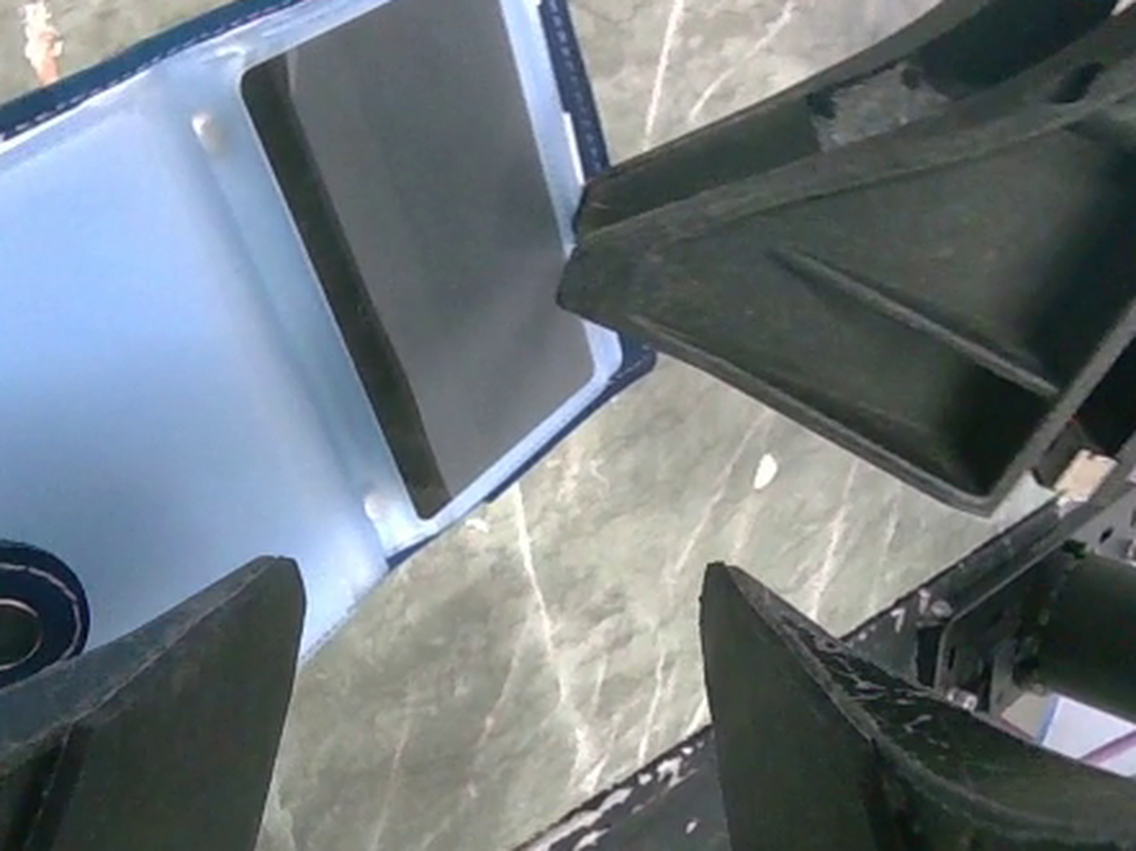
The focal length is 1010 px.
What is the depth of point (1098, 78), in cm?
13.4
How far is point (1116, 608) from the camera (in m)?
0.398
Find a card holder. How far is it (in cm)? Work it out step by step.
Location: (199, 317)
Endpoints: (87, 76), (325, 637)
Apparent span = sqrt((325 - 87)^2 + (637 - 76)^2) = 609 px
Physical span: about 10.3 cm
Depth = focal length * physical span / apparent span = 1010 * 10.3 / 609 = 17.1 cm
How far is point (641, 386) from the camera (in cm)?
24.0
